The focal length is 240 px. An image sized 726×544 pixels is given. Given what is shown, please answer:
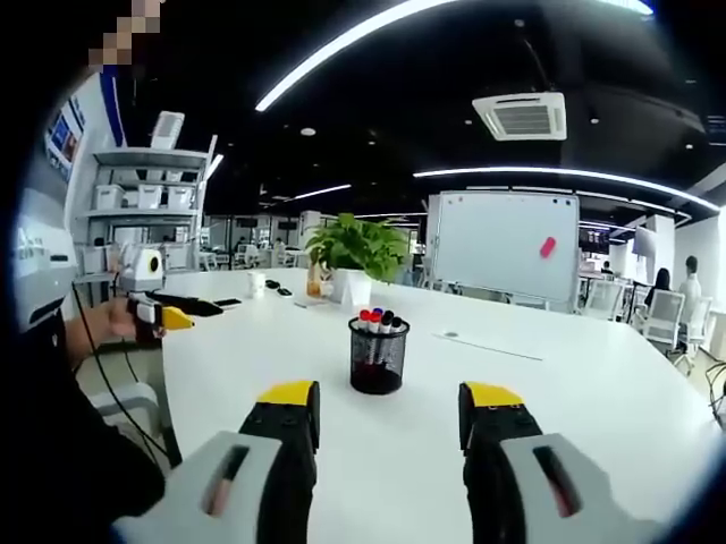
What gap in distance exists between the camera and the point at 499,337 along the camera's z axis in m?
0.580

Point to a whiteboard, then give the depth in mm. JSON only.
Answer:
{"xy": [505, 244], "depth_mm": 1235}

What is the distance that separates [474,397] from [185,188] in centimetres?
271.1

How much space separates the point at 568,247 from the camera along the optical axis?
98.0 centimetres

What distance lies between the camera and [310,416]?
0.232 ft

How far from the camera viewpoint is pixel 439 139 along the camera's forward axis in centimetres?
293.0

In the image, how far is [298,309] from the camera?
742 mm

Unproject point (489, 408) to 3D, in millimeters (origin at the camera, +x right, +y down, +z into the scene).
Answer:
(44, 52, 78)

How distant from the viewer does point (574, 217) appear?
0.945m

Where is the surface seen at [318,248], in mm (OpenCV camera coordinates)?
(-235, -113, 888)

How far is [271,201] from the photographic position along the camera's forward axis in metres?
5.178

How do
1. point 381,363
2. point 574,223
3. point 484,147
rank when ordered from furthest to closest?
point 484,147 → point 574,223 → point 381,363

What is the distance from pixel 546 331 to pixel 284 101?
3.239 metres

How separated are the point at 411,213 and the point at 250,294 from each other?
185.22 inches

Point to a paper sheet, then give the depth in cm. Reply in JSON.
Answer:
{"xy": [488, 343], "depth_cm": 53.1}

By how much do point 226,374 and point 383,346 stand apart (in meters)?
0.264

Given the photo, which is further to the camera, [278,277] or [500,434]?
[278,277]

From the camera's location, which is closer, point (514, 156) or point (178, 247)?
point (178, 247)

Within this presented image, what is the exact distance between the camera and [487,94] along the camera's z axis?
1626mm
